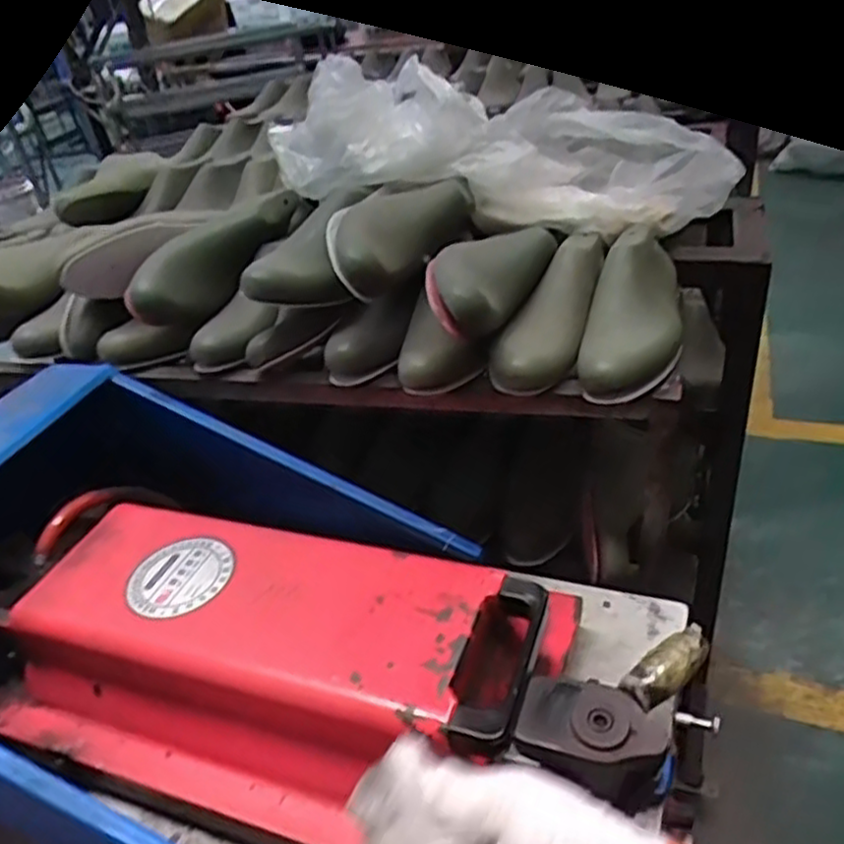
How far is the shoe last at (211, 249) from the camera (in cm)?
87.9
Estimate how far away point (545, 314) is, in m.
0.726
